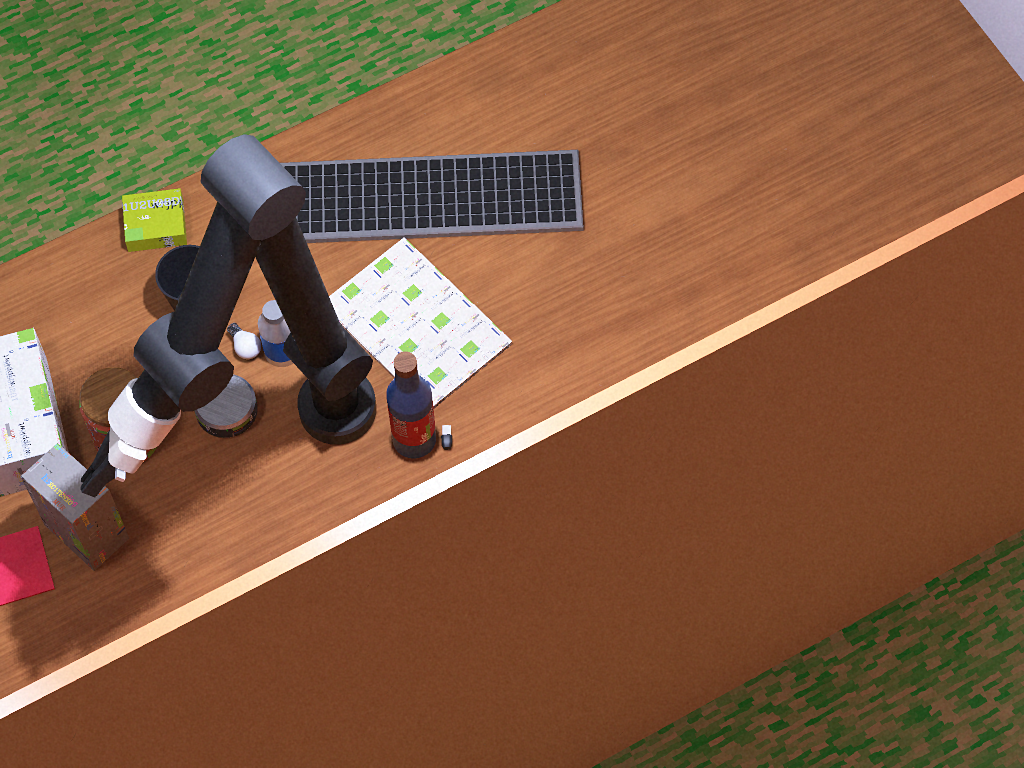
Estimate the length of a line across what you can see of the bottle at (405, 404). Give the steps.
Physical span: about 5.7 cm
Edges: (388, 407), (432, 402)
Span in pixels = sqrt((432 - 388)^2 + (407 - 402)^2) = 44 px
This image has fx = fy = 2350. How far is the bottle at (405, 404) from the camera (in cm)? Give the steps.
Depth = focal length * physical span / span in pixels = 2350 * 5.7 / 44 = 304.4 cm
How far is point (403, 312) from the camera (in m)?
3.28
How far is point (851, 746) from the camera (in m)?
3.96
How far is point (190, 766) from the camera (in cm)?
295.6
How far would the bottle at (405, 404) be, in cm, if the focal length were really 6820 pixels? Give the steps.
Depth = focal length * physical span / span in pixels = 6820 * 5.7 / 44 = 883.5 cm
